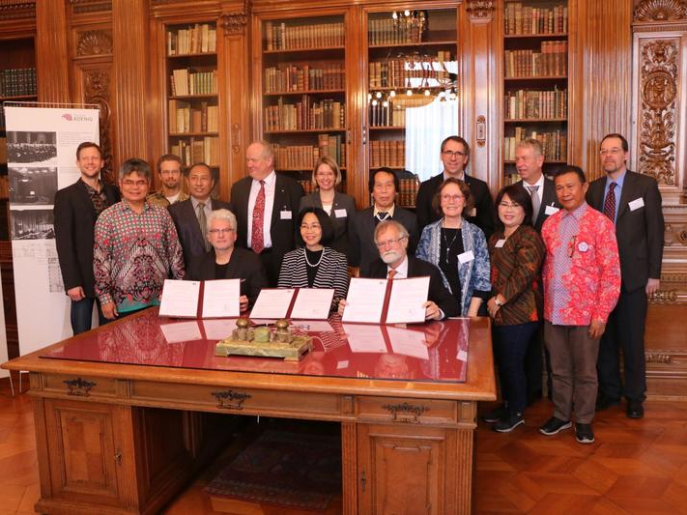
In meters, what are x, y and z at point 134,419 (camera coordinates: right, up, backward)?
(-0.85, -0.66, -2.51)

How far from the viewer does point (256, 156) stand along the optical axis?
14.0 feet

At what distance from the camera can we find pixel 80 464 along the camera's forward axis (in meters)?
2.59

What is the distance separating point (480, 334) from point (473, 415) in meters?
0.71

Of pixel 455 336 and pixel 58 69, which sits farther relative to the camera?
pixel 58 69

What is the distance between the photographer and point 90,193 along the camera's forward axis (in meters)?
4.19

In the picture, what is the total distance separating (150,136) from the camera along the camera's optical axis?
205 inches

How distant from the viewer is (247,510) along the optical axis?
2.78m

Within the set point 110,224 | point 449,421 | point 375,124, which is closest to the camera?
point 449,421

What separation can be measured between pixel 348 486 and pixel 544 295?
1824 mm

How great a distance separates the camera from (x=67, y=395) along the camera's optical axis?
2518 millimetres

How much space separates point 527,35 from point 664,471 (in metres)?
3.17

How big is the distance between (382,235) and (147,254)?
4.75 feet

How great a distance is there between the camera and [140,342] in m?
2.75

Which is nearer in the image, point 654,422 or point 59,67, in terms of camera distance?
point 654,422

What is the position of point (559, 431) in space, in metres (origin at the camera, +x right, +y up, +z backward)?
(1.28, -1.03, -3.63)

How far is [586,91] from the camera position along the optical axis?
442 cm

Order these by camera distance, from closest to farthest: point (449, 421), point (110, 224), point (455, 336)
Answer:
1. point (449, 421)
2. point (455, 336)
3. point (110, 224)

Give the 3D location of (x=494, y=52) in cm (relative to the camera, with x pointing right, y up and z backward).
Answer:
(114, 155, -464)

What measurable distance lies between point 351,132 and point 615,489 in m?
3.17

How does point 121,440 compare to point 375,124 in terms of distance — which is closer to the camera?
point 121,440

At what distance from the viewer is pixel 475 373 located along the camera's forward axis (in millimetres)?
2238

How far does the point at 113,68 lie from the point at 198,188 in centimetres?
170
